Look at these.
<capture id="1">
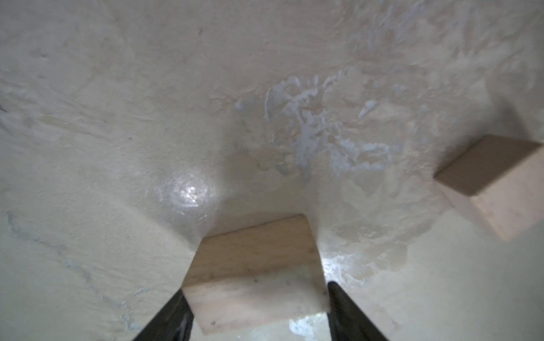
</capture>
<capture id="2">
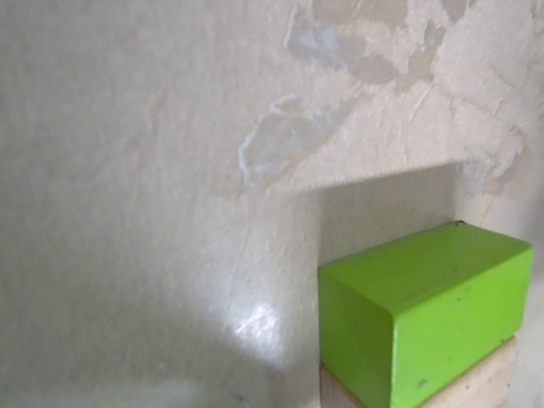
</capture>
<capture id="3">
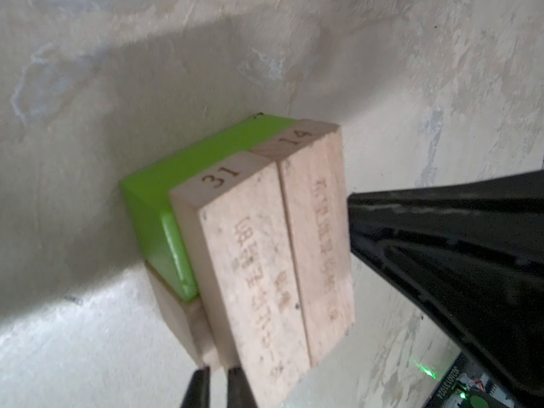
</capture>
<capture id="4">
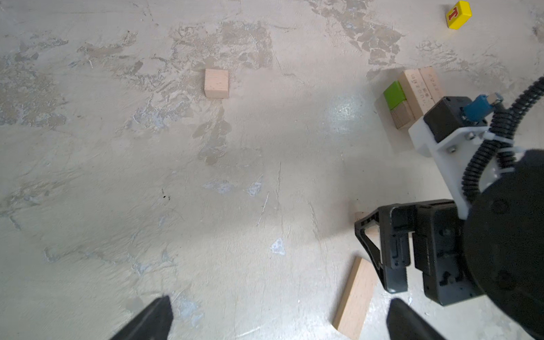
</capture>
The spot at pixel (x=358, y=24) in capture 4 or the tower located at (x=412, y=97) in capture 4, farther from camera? The spot at pixel (x=358, y=24) in capture 4
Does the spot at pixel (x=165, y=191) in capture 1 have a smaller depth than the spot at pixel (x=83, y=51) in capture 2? No
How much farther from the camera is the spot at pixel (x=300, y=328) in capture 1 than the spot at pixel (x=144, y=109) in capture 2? 54 mm
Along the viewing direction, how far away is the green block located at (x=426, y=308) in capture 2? 76 mm
